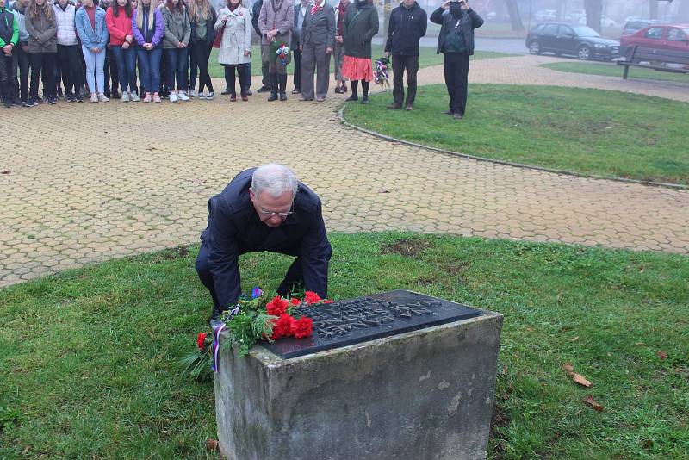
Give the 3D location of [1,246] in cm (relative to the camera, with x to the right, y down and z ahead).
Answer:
(-303, 15, 601)

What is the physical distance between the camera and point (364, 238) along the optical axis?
6402 millimetres

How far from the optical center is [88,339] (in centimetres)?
441

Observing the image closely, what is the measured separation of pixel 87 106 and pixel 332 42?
4854mm

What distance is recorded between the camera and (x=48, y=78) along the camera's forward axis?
12.7 metres

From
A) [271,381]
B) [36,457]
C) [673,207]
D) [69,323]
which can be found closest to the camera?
[271,381]

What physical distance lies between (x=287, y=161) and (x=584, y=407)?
606cm

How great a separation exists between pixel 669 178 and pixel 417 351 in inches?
294

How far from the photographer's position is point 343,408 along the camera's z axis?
2.90 m

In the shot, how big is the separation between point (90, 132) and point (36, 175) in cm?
267

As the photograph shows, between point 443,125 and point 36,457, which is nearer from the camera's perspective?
point 36,457

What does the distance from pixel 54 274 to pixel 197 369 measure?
2142mm

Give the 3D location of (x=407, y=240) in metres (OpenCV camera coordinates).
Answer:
(0.59, 0.10, 6.38)

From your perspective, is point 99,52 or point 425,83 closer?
point 99,52

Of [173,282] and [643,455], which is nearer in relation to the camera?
[643,455]

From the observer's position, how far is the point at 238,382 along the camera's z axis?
119 inches

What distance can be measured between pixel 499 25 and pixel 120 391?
2663 inches

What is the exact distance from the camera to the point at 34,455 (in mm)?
3371

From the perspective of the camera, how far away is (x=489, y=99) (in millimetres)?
15547

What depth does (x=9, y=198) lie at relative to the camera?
7328mm

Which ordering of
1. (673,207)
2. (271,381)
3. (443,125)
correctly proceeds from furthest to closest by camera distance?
(443,125) → (673,207) → (271,381)

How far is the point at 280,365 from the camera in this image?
106 inches

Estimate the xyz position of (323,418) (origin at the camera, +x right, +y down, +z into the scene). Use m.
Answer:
(-0.09, 0.79, 2.87)
